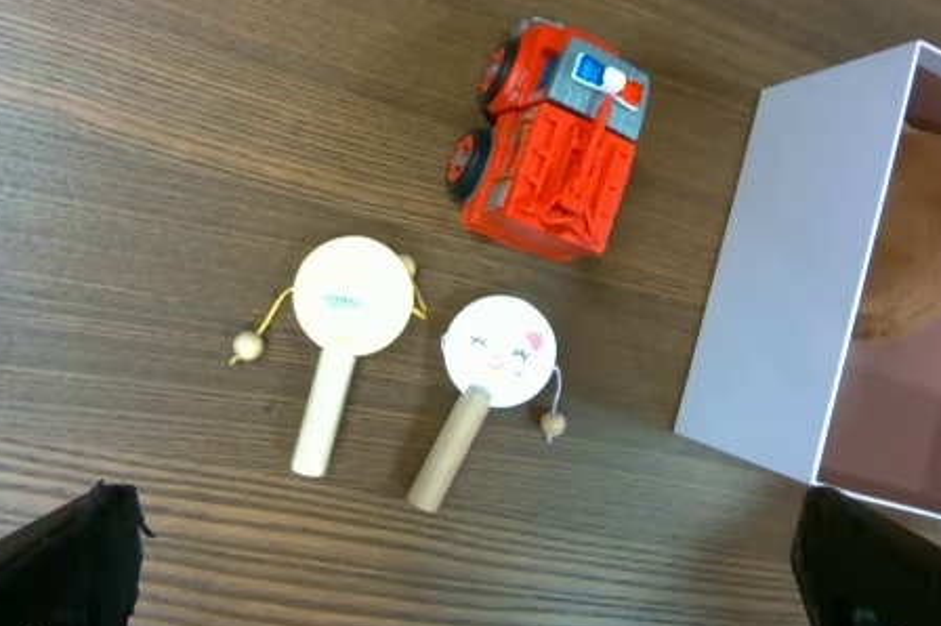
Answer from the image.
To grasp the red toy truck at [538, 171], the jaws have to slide right.
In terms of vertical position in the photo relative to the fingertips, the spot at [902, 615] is further down.
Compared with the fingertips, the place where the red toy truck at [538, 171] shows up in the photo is higher.
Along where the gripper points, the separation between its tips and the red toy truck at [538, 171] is 0.175 m.
